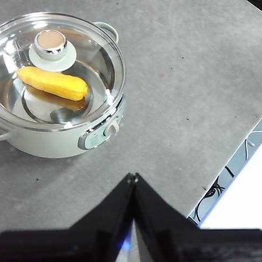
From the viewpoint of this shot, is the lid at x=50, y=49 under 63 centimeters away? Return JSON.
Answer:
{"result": true}
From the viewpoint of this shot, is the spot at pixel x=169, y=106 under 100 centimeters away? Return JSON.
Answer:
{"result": true}
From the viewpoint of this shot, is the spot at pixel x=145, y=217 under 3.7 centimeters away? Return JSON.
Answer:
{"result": false}
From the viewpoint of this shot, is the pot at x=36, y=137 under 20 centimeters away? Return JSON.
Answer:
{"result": false}
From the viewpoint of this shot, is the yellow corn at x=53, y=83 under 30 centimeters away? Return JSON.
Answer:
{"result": false}
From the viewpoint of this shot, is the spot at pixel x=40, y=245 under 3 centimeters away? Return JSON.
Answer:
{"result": false}
